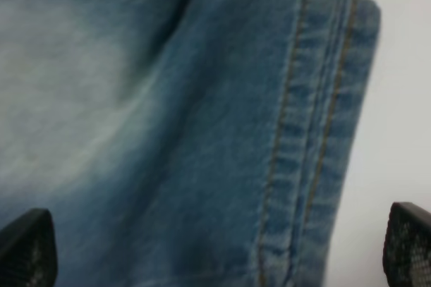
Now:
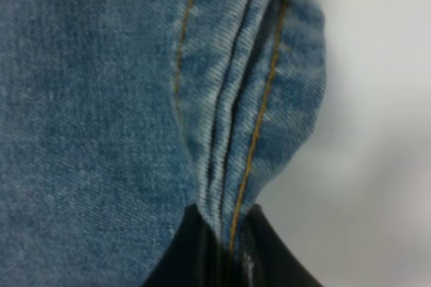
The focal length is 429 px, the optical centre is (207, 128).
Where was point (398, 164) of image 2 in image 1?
out of view
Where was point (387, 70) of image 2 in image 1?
out of view
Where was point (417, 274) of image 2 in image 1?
out of view
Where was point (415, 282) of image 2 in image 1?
out of view
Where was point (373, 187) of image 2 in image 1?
out of view
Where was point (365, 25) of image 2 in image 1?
out of view
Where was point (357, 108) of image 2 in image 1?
out of view
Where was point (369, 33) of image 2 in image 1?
out of view
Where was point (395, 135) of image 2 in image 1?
out of view
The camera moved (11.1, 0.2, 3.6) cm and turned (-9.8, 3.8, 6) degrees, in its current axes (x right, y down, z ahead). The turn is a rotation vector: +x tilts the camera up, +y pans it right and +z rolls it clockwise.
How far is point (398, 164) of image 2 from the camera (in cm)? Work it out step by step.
In image 1: out of view, so can't triangulate
Depth by eye ~ 26.1 cm
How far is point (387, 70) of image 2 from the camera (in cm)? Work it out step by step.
In image 1: out of view, so can't triangulate
Depth by eye ~ 24.5 cm
